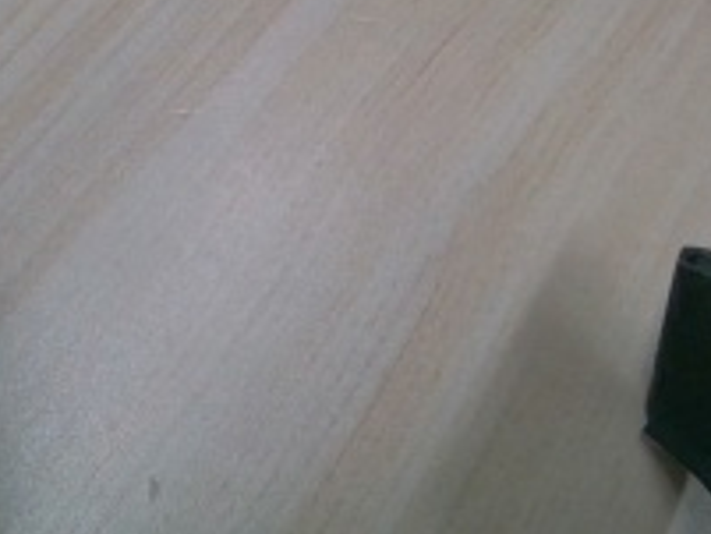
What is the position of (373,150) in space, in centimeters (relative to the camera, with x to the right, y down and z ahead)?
(0.2, -1.8, 11.8)

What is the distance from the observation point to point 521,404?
0.107 meters

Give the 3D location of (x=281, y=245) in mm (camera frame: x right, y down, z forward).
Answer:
(-11, -3, 109)

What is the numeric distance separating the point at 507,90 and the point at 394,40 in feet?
0.064

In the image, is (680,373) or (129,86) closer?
(680,373)

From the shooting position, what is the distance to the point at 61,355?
9.6 cm

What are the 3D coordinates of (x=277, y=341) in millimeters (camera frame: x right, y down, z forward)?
(-11, 10, 103)

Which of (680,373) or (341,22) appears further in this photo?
(341,22)

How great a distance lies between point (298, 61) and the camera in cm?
12.2

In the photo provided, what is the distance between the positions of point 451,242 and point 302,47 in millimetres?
40

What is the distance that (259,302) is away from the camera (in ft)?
0.344

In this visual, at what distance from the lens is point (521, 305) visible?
0.369 ft

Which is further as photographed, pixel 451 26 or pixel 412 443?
pixel 451 26

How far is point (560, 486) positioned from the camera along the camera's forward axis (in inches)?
4.08

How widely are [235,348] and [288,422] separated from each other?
1.2 centimetres

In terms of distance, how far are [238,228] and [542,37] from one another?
62mm

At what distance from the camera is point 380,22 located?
0.128 meters

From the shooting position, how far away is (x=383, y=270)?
4.35 inches

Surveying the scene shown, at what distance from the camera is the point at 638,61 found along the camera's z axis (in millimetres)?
135

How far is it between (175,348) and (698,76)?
9.6 centimetres
